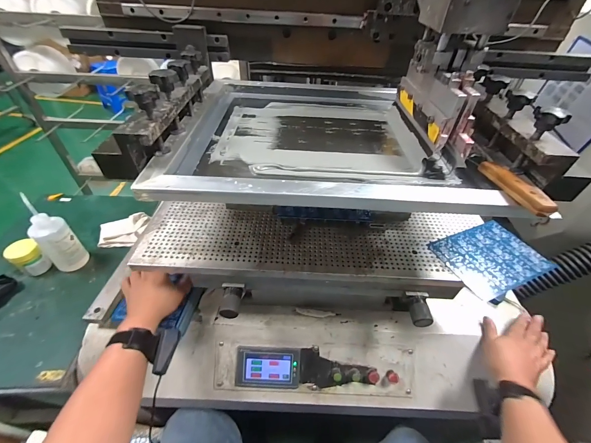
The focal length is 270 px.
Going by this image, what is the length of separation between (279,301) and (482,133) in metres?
0.514

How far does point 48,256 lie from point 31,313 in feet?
0.451

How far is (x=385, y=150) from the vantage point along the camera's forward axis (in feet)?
1.478

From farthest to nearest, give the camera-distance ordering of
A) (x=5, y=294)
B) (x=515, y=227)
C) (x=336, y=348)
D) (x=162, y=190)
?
(x=515, y=227), (x=5, y=294), (x=336, y=348), (x=162, y=190)

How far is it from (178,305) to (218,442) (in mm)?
326

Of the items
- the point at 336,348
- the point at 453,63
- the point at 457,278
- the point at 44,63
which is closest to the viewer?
the point at 453,63

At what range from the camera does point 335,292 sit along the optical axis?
0.624 metres

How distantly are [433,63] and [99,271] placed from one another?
887 millimetres

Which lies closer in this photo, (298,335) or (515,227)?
(298,335)

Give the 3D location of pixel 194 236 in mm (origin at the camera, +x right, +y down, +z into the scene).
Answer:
(-199, 29, 529)

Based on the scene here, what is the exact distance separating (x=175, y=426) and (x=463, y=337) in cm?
67.8

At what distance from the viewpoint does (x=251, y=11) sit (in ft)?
1.836

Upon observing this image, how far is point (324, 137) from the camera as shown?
474 millimetres

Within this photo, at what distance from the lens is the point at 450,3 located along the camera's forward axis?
0.313m

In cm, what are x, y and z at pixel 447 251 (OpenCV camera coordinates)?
(29.5, 5.8, 52.0)

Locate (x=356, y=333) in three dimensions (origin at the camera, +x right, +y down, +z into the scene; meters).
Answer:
(0.135, 0.247, 0.593)

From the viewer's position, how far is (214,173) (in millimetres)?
384

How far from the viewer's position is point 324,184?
1.110ft

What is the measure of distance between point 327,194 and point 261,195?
0.080 m

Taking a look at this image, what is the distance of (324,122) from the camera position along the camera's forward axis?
0.521 metres

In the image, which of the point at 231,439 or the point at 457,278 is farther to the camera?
the point at 231,439

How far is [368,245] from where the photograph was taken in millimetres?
524
